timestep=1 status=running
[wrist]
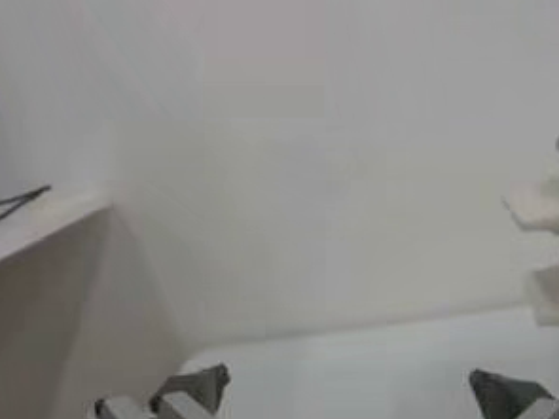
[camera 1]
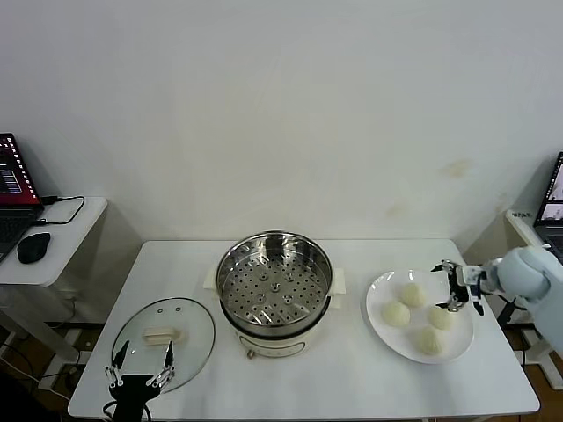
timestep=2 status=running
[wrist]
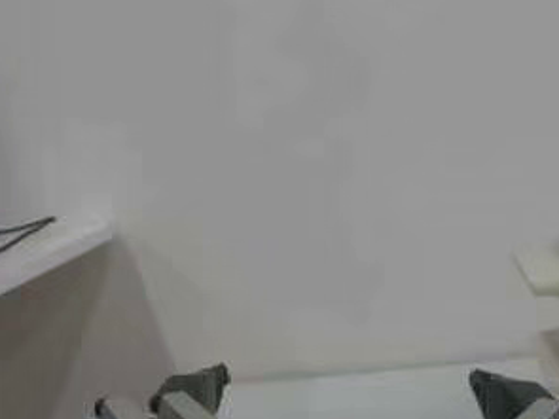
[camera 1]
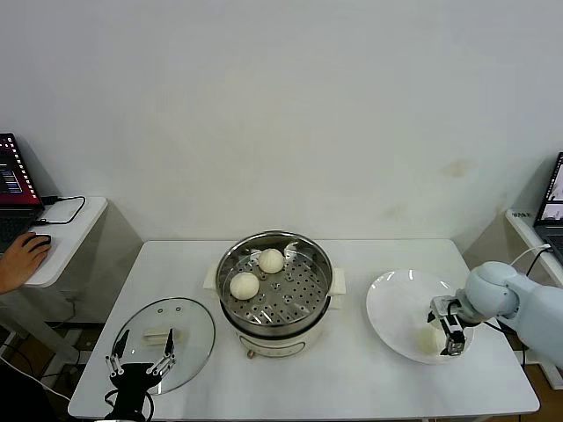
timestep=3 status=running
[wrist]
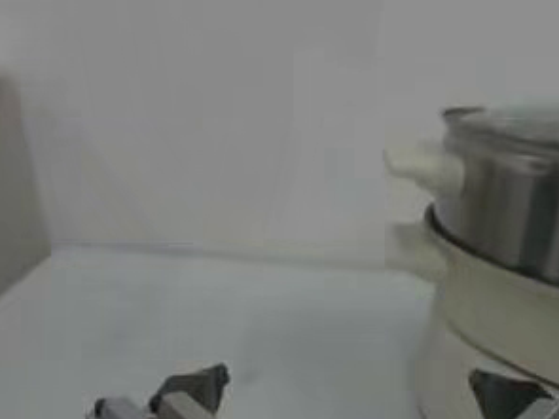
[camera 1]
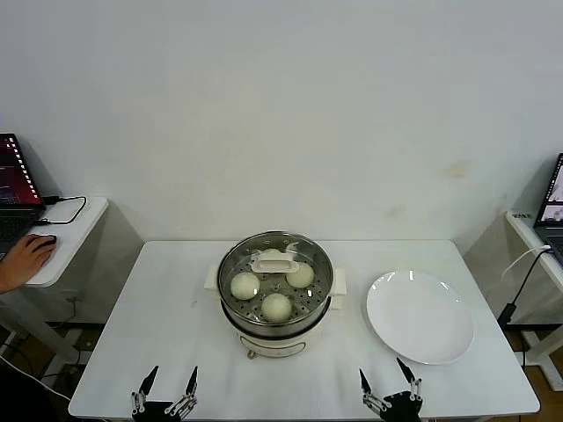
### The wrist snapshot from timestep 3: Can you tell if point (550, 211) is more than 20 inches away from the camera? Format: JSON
{"answer": false}

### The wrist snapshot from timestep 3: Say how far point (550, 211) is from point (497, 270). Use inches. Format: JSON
{"answer_in": 1.8}

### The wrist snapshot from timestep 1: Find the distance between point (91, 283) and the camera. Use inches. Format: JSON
{"answer_in": 30.7}

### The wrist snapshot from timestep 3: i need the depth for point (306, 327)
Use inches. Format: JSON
{"answer_in": 23.3}

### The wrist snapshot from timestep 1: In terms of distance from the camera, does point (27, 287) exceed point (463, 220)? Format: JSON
{"answer": true}

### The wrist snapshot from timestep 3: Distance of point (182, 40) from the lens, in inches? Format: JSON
{"answer_in": 27.7}

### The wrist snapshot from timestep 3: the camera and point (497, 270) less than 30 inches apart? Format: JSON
{"answer": true}

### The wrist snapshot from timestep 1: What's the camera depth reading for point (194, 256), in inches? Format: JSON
{"answer_in": 29.4}

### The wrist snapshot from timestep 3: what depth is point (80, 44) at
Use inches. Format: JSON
{"answer_in": 28.1}

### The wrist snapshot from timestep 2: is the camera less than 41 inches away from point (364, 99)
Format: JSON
{"answer": true}

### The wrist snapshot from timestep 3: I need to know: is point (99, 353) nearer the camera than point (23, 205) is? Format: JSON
{"answer": true}

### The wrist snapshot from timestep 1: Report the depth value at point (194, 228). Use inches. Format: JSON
{"answer_in": 29.1}

